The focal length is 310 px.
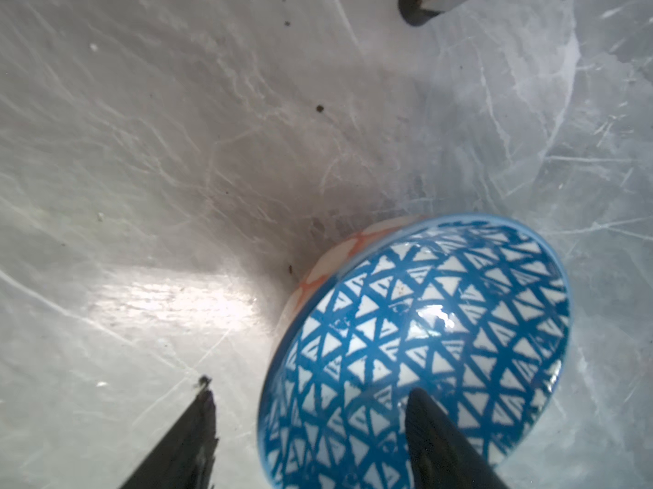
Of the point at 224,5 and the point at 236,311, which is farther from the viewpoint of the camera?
the point at 236,311

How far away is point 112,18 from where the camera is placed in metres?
0.092

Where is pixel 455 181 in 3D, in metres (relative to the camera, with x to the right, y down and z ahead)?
(0.062, -0.029, 0.152)

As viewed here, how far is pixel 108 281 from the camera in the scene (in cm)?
11.8

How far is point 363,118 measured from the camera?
0.128 metres

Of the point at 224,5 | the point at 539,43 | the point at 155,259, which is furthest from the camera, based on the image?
the point at 539,43

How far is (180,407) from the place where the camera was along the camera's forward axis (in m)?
0.147

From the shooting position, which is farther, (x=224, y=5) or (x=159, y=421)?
(x=159, y=421)

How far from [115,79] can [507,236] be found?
137 millimetres

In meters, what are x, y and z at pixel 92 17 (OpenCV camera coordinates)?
(-0.073, -0.067, 0.091)

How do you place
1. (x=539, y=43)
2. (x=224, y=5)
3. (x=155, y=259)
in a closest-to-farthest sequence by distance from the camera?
(x=224, y=5)
(x=155, y=259)
(x=539, y=43)

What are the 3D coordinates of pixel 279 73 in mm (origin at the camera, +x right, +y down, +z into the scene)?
(-18, -60, 112)

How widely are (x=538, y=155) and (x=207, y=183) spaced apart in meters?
0.162

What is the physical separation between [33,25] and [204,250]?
0.276 feet

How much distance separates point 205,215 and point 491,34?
5.51 inches

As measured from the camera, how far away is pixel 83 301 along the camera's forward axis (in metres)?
0.118

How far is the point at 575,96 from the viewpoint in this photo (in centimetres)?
15.7

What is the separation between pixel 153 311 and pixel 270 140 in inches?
3.23

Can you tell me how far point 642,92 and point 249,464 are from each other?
11.03 inches

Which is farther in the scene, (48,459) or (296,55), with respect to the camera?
(48,459)

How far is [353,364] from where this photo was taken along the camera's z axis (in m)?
0.146

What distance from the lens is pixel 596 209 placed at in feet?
0.614

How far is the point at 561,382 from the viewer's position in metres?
0.236
